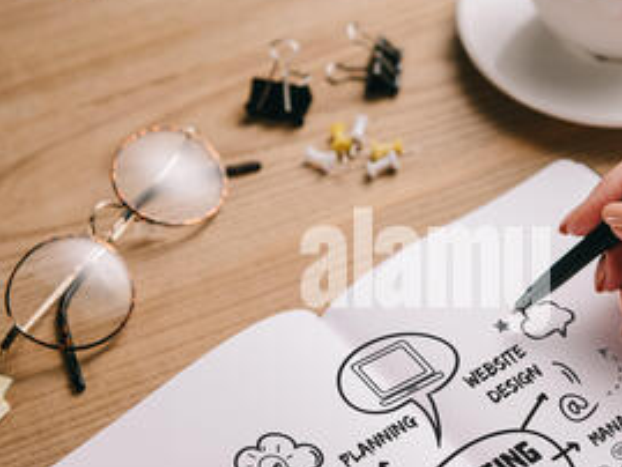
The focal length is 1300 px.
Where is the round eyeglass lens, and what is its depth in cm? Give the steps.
Position in the image: (70, 292)
Endpoints: (8, 299), (130, 287)
Apparent span = sqrt((130 - 8)^2 + (299 - 287)^2) = 123 px
Real span ≈ 4.9 cm
Distance from the camera = focal length * real span / apparent span = 1300 * 4.9 / 123 = 51.8 cm
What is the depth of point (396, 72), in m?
0.566
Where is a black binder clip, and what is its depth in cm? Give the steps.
Position in the image: (280, 89)
Endpoints: (276, 119), (290, 40)
Apparent span = sqrt((290 - 276)^2 + (119 - 40)^2) = 80 px
Real span ≈ 3.4 cm
Distance from the camera = focal length * real span / apparent span = 1300 * 3.4 / 80 = 55.2 cm
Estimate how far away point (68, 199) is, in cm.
54.1
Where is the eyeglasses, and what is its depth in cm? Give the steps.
Position in the image: (93, 264)
Endpoints: (3, 352), (204, 139)
Apparent span = sqrt((204 - 3)^2 + (352 - 139)^2) = 293 px
Real span ≈ 11.7 cm
Distance from the camera = focal length * real span / apparent span = 1300 * 11.7 / 293 = 51.9 cm
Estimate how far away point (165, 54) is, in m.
0.586
